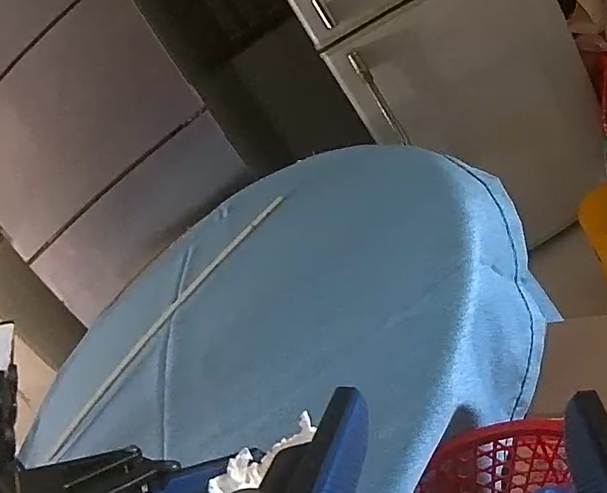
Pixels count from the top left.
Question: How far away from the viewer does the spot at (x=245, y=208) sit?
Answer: 92 centimeters

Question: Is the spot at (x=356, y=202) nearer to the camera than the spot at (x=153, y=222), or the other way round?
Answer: the spot at (x=356, y=202)

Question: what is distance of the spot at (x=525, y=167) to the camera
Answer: 112 centimeters

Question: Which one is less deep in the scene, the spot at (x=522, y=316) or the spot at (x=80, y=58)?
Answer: the spot at (x=522, y=316)

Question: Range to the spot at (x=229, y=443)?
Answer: 47 centimeters

